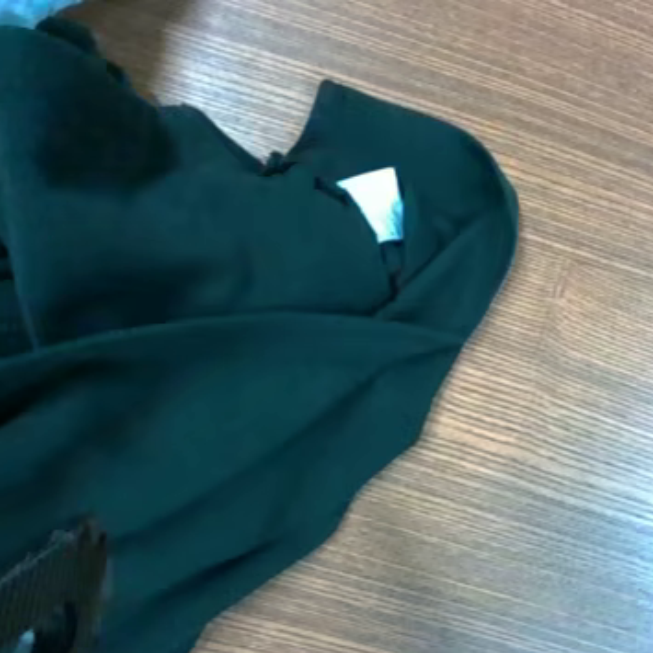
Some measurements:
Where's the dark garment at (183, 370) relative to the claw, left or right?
left

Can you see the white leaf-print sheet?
no

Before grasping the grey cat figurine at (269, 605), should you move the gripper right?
I'd need a view that shows the grey cat figurine, and this one doesn't.

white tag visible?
yes

